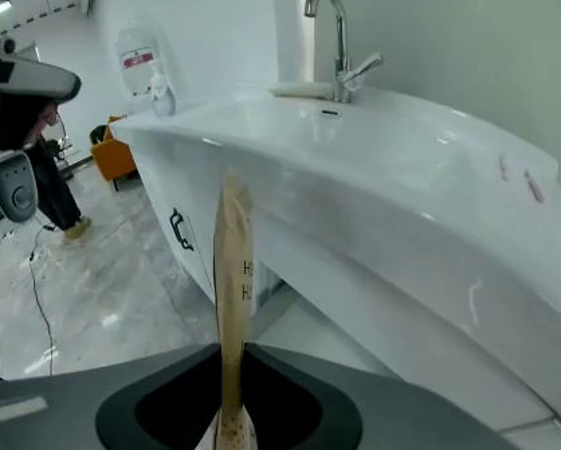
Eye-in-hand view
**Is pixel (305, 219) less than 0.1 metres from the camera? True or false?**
false

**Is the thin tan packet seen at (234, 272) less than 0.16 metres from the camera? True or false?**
true

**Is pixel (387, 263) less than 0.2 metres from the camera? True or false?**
true

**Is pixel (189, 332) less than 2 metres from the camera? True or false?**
true

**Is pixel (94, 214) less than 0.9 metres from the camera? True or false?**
false

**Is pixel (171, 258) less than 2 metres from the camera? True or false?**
true

